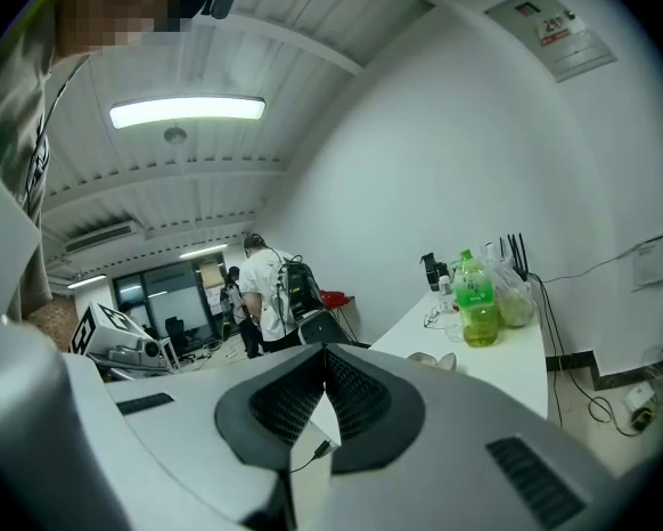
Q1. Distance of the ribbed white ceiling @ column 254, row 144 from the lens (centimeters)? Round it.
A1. 176 centimeters

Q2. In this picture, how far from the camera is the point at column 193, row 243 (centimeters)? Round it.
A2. 382 centimeters

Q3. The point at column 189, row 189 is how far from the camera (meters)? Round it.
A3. 2.03 meters

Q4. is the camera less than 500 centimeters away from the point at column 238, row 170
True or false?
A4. true

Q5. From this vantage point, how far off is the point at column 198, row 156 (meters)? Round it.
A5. 1.54 meters

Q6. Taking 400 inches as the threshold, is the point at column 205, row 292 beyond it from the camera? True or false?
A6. false

